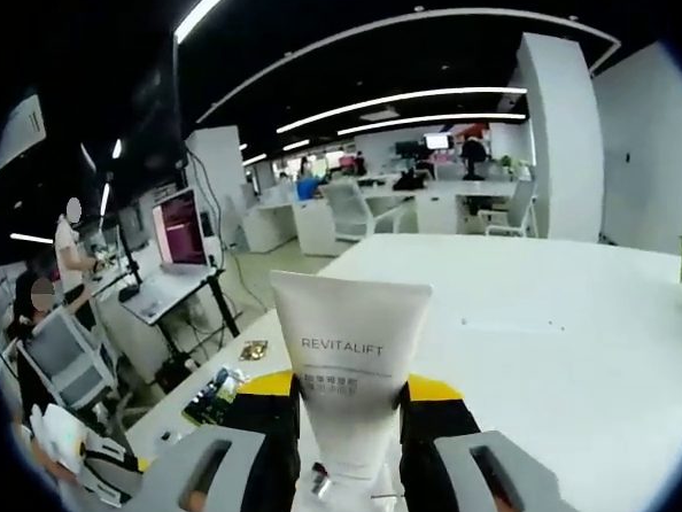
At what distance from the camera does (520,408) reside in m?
0.225

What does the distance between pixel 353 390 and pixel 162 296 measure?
65.5 centimetres

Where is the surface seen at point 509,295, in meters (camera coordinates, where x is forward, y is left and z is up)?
(0.481, -0.406, -0.093)

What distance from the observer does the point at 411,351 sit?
8.5cm

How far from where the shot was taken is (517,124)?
149.72 inches

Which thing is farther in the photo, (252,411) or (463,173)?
(463,173)

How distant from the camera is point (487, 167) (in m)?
3.145

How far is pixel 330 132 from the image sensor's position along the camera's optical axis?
5.240 m

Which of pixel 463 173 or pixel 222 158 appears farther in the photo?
pixel 222 158

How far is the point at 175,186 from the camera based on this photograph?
4.171 m

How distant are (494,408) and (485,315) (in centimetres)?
23.8

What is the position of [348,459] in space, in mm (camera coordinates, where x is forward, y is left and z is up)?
(102, -3, -115)

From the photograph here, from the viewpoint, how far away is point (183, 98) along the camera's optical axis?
2417 mm

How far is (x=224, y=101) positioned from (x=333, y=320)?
4.157 m

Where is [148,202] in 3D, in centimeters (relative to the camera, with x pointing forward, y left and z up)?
(380.9, 402.3, 114.5)

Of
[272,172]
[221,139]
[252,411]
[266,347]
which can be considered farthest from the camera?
[272,172]

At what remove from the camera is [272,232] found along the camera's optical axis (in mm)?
3746

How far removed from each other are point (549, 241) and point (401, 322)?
102.5cm

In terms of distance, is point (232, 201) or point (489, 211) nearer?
point (489, 211)

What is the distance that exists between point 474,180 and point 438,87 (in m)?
2.168

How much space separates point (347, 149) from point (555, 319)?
5.715 m

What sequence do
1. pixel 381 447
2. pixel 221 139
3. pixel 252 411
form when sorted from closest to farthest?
1. pixel 252 411
2. pixel 381 447
3. pixel 221 139

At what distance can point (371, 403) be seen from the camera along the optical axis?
0.089m
